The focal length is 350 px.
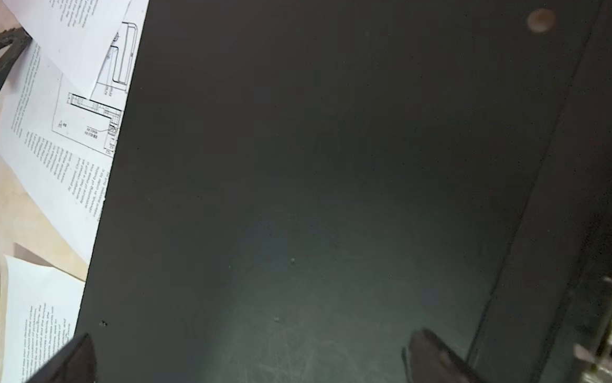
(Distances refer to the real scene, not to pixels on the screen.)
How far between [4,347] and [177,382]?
0.232 metres

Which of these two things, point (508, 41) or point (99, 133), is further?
point (99, 133)

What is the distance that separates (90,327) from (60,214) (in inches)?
3.52

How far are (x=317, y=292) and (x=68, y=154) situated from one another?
0.752 feet

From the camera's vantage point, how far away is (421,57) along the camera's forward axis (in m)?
0.153

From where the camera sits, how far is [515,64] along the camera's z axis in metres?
0.141

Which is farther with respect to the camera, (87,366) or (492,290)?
(492,290)

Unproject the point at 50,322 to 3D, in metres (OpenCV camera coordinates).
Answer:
(-0.216, 0.103, 0.278)

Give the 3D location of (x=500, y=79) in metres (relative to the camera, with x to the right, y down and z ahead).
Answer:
(0.072, -0.041, 0.143)

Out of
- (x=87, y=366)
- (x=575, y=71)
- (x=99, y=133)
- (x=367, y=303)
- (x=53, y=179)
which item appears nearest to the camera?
(x=87, y=366)

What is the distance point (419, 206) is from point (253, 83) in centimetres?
10.1

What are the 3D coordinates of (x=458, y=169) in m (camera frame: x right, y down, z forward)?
(0.058, -0.009, 0.150)

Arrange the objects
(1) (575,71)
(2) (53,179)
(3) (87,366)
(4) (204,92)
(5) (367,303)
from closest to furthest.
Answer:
1. (3) (87,366)
2. (1) (575,71)
3. (5) (367,303)
4. (4) (204,92)
5. (2) (53,179)

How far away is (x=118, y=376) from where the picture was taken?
23.9 centimetres

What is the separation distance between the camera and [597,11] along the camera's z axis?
13.1 cm

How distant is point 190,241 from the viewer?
209 millimetres

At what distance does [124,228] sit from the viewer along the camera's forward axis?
234 millimetres

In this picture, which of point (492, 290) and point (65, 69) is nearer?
point (492, 290)

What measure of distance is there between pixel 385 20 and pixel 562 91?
0.227 feet

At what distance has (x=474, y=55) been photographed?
14.6cm

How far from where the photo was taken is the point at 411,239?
0.159 m

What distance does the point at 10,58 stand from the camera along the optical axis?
0.276m

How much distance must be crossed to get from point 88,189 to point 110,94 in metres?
0.072
